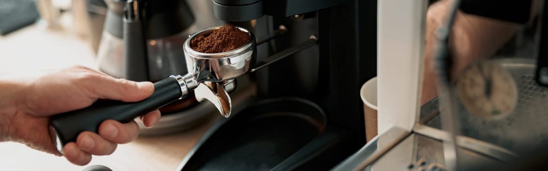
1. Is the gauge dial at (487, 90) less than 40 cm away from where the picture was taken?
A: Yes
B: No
B
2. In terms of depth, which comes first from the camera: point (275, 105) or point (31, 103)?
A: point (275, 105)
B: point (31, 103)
B
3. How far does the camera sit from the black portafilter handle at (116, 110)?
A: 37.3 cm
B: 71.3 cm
B
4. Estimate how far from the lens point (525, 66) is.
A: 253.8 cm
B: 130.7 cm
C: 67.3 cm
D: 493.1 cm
C
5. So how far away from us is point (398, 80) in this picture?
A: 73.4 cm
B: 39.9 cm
A
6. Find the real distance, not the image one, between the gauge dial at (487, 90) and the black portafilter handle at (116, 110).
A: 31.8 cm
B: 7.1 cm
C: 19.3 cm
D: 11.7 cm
A
